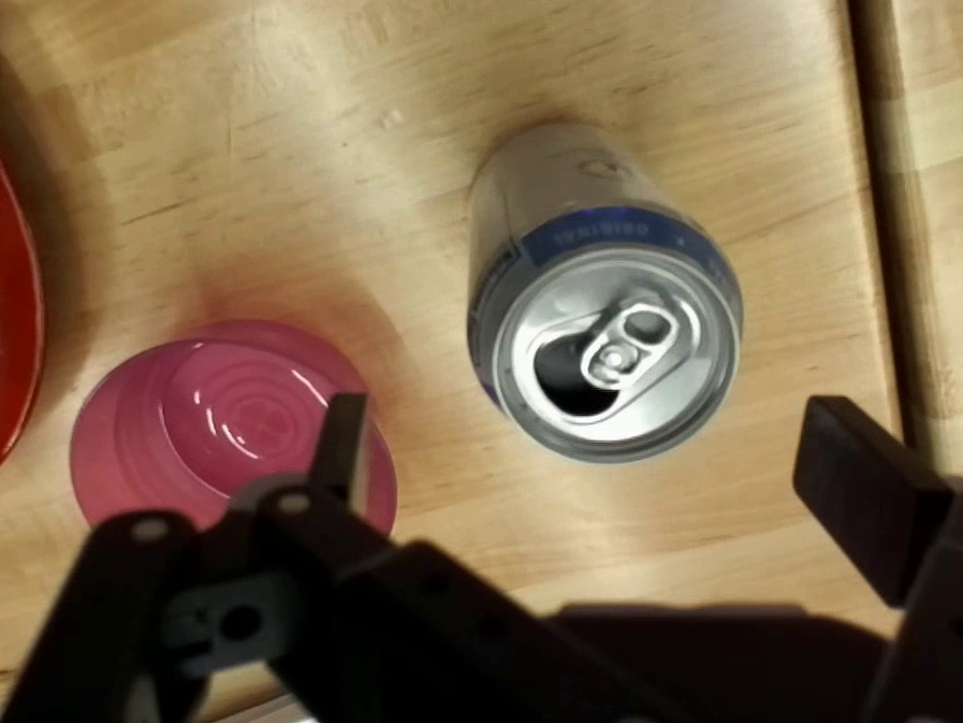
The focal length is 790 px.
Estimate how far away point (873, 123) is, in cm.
27.4
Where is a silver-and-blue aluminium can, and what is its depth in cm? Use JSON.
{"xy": [604, 291], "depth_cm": 17.4}
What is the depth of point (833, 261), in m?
0.287
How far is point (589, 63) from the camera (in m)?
0.264
